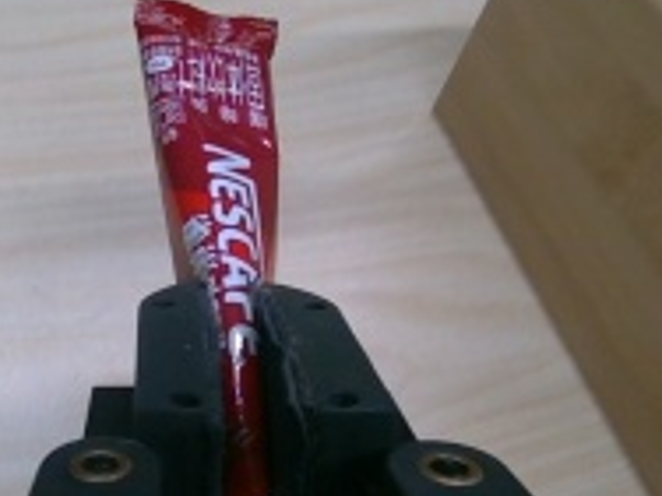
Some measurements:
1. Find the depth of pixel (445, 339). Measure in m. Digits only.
0.205
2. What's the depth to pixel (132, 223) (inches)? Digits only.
7.9
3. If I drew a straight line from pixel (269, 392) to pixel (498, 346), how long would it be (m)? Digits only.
0.131
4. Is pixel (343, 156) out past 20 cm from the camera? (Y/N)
Y
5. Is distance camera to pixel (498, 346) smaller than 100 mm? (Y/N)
N
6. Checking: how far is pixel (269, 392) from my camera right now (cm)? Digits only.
8.7
